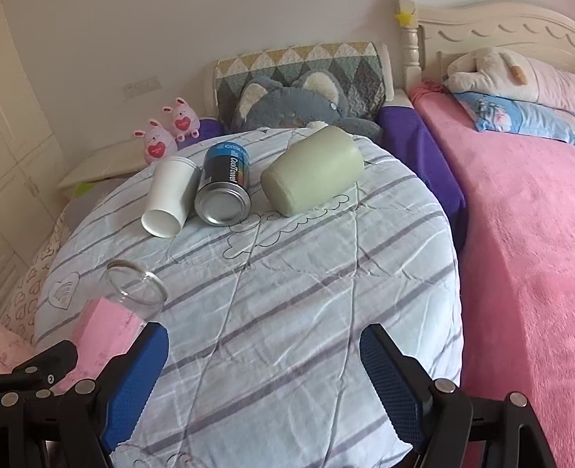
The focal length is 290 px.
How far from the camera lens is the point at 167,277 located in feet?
0.957

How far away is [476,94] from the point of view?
0.779 m

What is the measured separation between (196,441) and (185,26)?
1475 mm

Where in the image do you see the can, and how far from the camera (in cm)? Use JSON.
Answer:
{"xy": [224, 185], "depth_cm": 30.8}

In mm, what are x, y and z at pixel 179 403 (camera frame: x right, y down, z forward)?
(-81, 129, 185)

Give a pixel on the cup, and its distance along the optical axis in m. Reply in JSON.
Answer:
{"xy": [169, 197], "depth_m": 0.325}

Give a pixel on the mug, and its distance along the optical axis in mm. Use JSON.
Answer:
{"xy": [312, 171], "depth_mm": 305}

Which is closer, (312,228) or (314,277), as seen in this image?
(314,277)

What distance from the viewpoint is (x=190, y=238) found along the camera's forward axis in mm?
333

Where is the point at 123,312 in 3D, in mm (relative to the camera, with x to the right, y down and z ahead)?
(-129, 61, 199)

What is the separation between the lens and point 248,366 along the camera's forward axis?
203 mm

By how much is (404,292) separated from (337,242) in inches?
3.37

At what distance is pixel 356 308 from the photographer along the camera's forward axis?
22.7 cm

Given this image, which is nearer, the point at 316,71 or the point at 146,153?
the point at 146,153

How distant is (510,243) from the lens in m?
0.428

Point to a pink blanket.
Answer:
[552, 282]

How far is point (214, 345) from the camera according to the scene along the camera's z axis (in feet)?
0.728

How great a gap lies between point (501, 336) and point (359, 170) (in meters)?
0.362

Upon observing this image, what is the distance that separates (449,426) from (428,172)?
64.2 cm

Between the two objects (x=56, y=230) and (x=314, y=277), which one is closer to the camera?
(x=314, y=277)

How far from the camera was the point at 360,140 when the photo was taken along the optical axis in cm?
45.1
